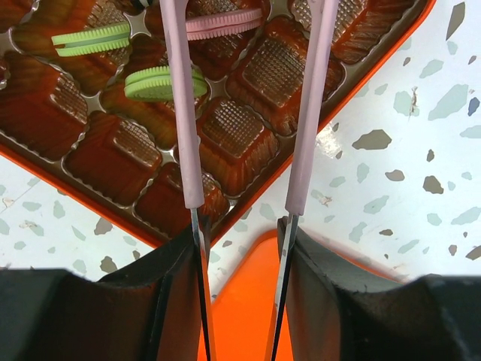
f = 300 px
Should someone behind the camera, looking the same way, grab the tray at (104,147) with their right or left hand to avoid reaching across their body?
left

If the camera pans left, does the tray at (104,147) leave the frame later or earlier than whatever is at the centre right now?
later

